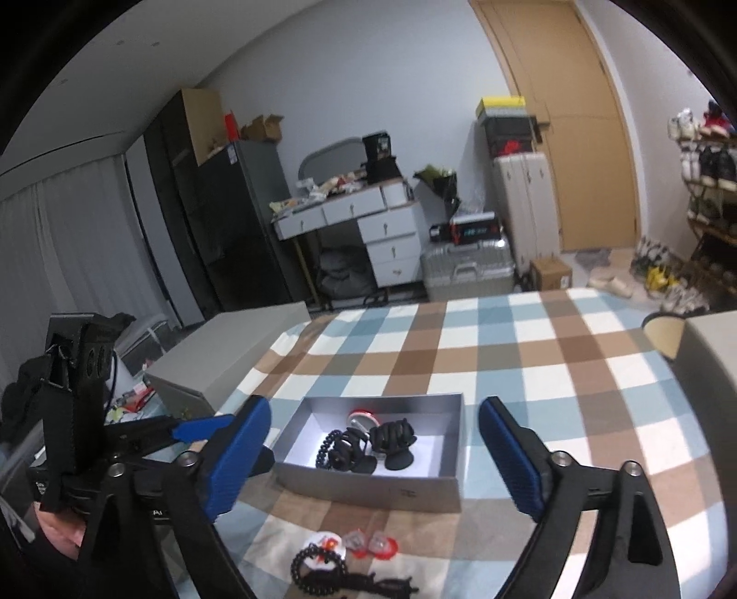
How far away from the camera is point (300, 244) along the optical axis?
2033 millimetres

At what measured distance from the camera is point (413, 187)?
5.971 feet

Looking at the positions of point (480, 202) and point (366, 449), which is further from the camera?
point (480, 202)

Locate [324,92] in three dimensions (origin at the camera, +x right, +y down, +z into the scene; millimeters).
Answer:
(-398, -1738, 1635)

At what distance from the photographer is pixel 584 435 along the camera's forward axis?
21.5cm

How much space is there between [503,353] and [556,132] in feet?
6.428

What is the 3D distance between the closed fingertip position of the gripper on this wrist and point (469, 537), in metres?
0.167

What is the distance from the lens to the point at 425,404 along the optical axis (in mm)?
269

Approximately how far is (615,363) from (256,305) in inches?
92.78

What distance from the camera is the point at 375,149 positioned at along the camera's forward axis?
1434 mm

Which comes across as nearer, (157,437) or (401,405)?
(157,437)

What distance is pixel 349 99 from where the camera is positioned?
1626mm

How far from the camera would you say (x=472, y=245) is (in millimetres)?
1288

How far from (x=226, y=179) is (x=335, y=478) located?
7.080ft

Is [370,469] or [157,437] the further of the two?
[370,469]

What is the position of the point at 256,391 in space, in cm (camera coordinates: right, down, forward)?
(-21.4, 12.9, 46.8)

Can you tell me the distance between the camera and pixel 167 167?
1.841 metres

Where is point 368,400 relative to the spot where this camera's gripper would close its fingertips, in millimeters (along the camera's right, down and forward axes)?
(-9, 47, 157)

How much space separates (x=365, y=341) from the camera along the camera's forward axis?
0.531 m

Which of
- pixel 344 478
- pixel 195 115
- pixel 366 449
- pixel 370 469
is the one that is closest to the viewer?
pixel 344 478

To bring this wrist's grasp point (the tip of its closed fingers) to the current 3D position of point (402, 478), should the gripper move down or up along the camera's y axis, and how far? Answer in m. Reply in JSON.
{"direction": "down", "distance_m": 0.080}

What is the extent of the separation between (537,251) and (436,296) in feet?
2.103

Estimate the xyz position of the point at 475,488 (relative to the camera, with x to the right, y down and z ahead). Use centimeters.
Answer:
(9.1, 15.5, 21.6)

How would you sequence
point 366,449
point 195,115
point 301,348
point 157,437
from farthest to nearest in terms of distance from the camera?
point 195,115
point 301,348
point 366,449
point 157,437

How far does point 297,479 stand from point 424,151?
2021 millimetres

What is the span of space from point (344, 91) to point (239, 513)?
2350 mm

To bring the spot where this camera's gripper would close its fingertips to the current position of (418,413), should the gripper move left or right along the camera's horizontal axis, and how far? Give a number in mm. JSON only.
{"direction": "right", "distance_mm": 42}
